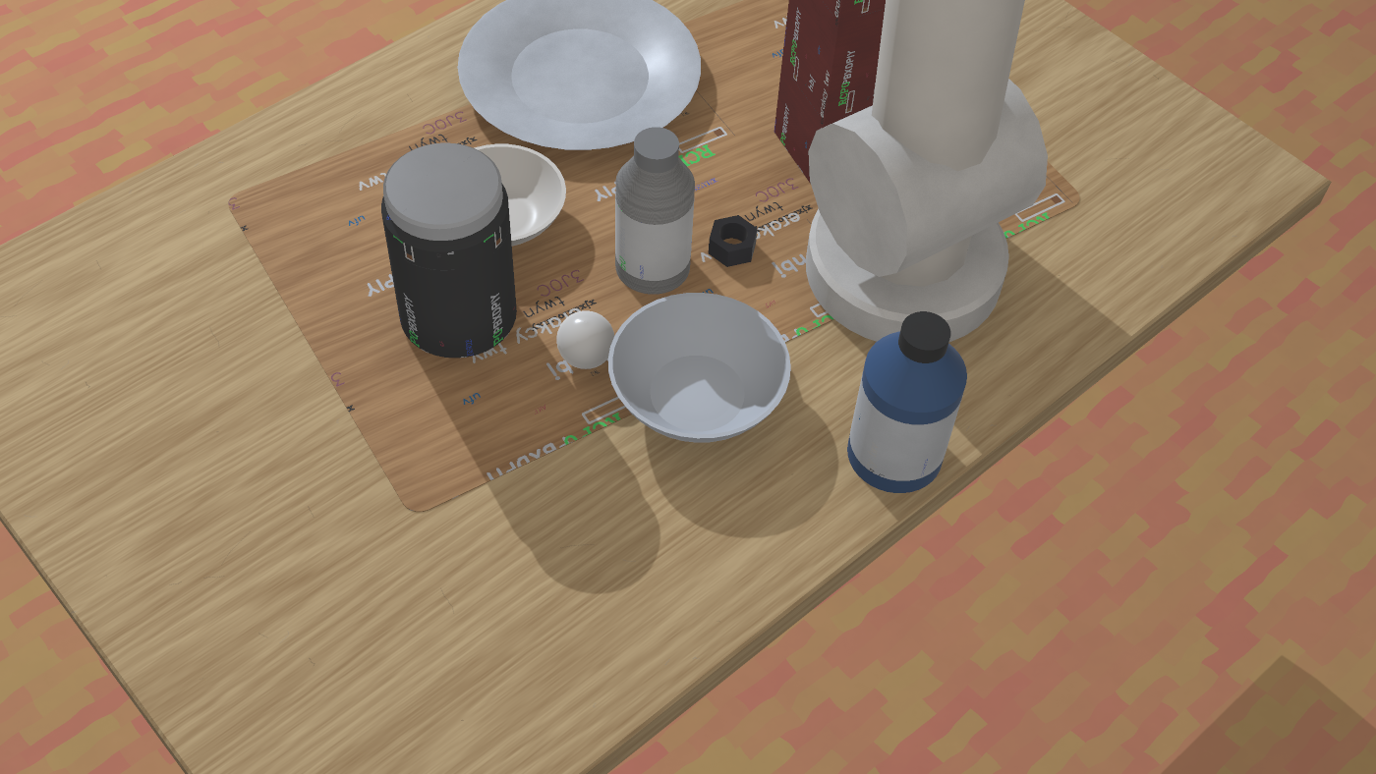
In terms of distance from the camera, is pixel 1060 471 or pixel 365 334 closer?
pixel 365 334

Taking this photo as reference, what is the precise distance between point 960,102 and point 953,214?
0.083 meters

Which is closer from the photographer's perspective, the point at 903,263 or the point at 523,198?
the point at 903,263

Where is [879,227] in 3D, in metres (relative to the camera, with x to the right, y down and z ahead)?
(0.125, -0.105, 1.045)

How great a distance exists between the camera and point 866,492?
41.38 inches

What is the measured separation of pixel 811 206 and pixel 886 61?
0.224 metres

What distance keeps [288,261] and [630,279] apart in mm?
247

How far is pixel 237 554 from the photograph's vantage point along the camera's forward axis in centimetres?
100.6

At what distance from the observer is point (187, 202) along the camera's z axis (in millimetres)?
1179

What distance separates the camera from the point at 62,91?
2.212 metres

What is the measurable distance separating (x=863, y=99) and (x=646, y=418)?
11.83 inches

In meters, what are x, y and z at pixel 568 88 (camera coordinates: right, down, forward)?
(-0.094, -0.235, 1.259)

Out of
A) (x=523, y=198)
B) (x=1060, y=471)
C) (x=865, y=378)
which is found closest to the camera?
(x=865, y=378)

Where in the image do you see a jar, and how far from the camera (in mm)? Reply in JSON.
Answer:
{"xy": [450, 249], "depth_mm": 1007}

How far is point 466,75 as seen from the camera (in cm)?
124.7

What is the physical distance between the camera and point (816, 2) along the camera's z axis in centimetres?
109.9

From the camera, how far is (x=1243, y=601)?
1804 mm

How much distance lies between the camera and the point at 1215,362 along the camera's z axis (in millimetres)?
2006

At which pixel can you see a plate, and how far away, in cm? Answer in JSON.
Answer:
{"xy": [579, 70], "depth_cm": 127.2}
